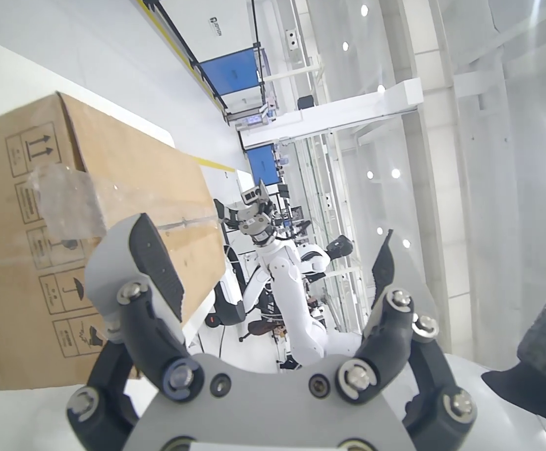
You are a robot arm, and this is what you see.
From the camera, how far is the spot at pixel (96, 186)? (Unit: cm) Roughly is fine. 18
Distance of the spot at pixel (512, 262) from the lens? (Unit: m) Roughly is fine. 5.46
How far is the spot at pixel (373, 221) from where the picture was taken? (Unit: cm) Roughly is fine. 781
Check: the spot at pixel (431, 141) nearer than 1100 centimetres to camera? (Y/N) Y.
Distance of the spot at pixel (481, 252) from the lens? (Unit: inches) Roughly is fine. 246
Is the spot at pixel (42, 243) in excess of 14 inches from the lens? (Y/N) N.
